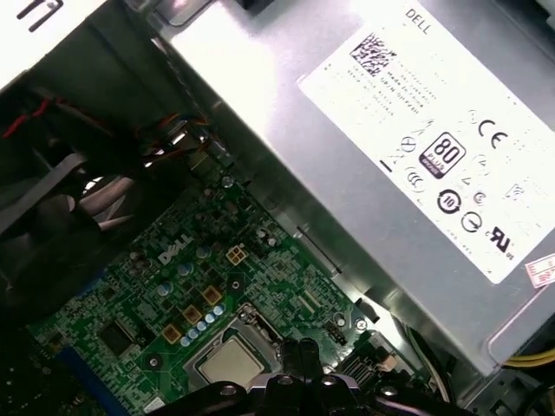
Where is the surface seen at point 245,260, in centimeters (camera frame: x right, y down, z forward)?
(-2.2, 3.3, 23.5)

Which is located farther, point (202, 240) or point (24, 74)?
point (202, 240)

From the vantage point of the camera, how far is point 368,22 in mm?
98

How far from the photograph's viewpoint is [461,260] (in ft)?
0.308

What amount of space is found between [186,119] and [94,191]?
0.054 meters

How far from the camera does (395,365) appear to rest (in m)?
0.211

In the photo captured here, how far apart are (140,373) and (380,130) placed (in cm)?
22.3

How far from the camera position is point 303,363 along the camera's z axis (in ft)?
0.418

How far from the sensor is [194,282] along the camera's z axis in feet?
0.766

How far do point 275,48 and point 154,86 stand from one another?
78mm

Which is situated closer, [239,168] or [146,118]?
[146,118]

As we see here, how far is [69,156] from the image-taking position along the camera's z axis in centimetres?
9.5

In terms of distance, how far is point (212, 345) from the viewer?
0.741 ft

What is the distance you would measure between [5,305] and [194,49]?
139 mm

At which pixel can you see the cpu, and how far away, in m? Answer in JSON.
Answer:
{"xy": [230, 362], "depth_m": 0.224}

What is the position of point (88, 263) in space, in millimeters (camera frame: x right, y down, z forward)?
(-99, 27, 178)

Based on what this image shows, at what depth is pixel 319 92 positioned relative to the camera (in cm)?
9.7

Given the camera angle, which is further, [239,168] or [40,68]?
[239,168]

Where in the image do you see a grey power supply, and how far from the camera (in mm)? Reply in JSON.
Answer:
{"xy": [391, 131], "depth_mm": 96}
